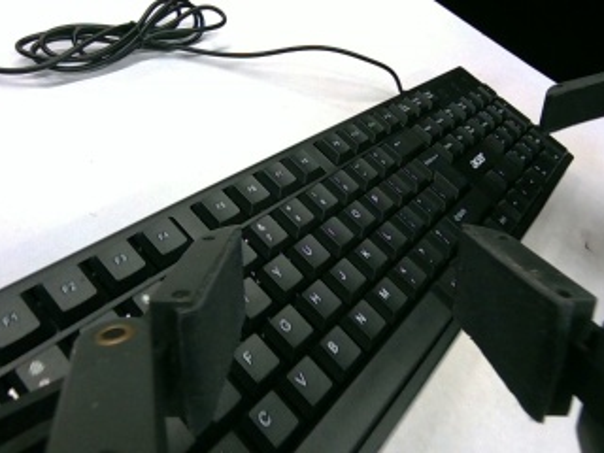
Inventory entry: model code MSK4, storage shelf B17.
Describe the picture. Dark gripper fingers are positioned over a black Acer computer keyboard on a white surface, with its cable coiled behind it.
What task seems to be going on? Possibly pressing keys or grasping the keyboard
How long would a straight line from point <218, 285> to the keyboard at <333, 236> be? 11.7 cm
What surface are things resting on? They are resting on a plain white surface.
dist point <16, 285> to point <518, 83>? 47.5 cm
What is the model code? MSK4
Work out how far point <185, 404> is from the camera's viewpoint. 7.0 cm
